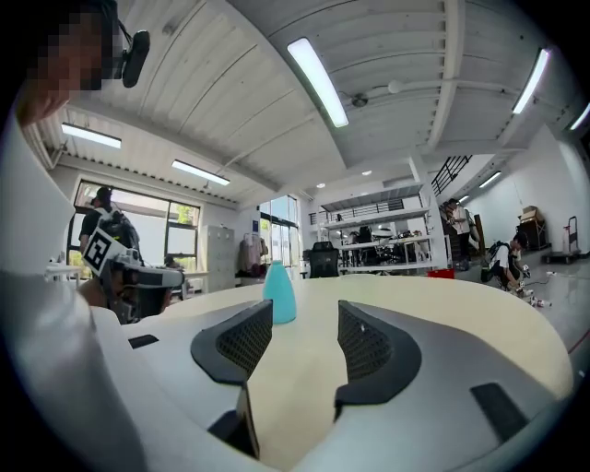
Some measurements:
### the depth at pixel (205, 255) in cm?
330

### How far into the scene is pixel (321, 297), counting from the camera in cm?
47

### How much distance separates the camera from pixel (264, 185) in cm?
338

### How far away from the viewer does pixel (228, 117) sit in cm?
158

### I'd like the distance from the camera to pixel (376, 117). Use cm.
169

